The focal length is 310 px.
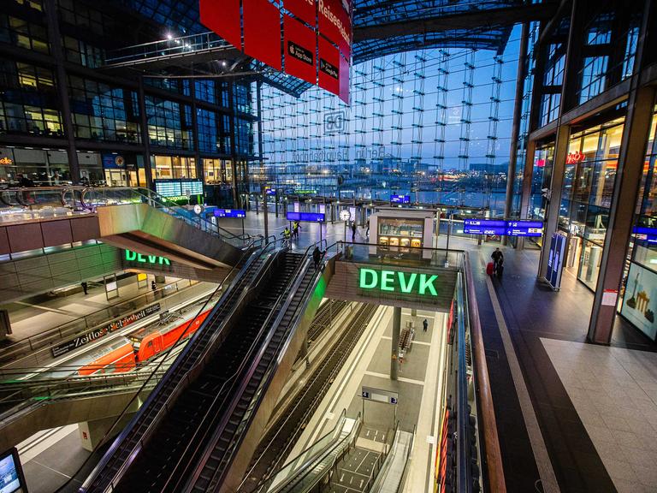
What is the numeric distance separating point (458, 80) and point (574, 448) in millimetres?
25289

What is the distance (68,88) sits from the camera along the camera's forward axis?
59.1ft

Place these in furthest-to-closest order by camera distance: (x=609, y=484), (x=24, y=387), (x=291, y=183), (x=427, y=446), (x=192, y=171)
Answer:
(x=291, y=183) → (x=192, y=171) → (x=427, y=446) → (x=24, y=387) → (x=609, y=484)

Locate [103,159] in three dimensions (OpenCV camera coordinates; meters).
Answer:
(-14.74, -5.68, 20.55)

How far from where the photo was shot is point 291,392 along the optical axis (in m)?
13.1

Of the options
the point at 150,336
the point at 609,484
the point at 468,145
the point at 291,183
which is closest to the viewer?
the point at 609,484

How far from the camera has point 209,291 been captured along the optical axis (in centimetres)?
1888

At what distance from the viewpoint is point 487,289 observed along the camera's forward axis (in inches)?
455

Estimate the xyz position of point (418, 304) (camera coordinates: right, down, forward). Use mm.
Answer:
(3292, 2106, 11461)

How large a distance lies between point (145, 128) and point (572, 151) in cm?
2659

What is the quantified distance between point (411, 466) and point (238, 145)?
31790 mm

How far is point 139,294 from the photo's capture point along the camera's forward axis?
57.1ft

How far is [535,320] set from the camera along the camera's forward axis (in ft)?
30.1

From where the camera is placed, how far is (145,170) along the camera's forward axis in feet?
76.8

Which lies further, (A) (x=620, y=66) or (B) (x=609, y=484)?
(A) (x=620, y=66)

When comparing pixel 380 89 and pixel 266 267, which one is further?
pixel 380 89

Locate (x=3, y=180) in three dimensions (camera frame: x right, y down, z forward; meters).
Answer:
(-16.12, -3.29, 15.60)

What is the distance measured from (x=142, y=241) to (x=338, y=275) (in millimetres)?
7369

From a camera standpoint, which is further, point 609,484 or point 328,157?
point 328,157

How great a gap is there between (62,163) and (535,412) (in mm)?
24773

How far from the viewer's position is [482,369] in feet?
10.5

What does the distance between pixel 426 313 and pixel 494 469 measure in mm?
20462

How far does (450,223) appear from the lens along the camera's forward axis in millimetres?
16172
